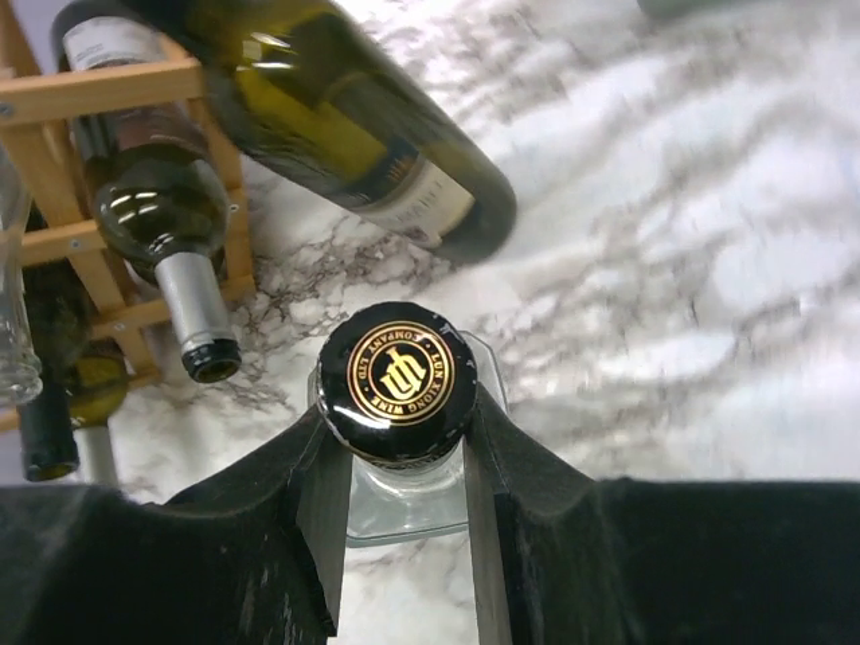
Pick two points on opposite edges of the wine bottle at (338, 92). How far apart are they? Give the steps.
Actual size ≈ 7.0 cm
Edge pixels: (266, 165), (381, 50)
Size in pixels = √((381 − 266)² + (165 − 50)²) = 163 px
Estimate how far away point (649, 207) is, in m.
0.321
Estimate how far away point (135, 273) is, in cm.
44.2
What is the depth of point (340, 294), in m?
0.433
